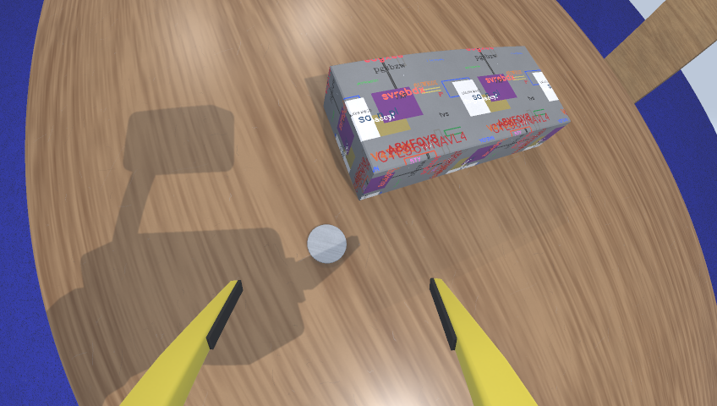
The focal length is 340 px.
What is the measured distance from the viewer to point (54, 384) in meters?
0.783

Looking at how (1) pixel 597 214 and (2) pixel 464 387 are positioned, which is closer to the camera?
(2) pixel 464 387

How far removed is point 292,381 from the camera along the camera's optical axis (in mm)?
173

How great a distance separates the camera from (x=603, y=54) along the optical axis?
6.334 feet

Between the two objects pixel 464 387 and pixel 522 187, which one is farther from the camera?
pixel 522 187

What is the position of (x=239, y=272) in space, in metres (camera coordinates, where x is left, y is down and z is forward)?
(0.070, 0.041, 0.187)

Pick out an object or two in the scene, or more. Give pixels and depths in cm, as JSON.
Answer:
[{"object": "box", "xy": [437, 113], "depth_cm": 19.0}, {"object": "coin", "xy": [326, 244], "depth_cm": 20.0}]

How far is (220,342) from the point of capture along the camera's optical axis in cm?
17.3

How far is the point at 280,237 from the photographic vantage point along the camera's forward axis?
19.8 cm

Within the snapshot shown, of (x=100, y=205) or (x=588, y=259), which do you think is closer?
(x=100, y=205)

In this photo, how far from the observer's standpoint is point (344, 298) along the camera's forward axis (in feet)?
0.636

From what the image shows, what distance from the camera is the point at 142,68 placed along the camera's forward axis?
21.6 cm

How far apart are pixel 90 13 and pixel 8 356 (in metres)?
1.537

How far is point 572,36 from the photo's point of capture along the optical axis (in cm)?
33.1

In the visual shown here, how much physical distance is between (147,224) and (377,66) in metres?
0.174

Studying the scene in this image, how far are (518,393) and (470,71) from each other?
19.7cm

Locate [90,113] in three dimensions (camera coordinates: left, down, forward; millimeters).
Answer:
(208, -69, 197)

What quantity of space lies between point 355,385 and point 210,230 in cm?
12.7
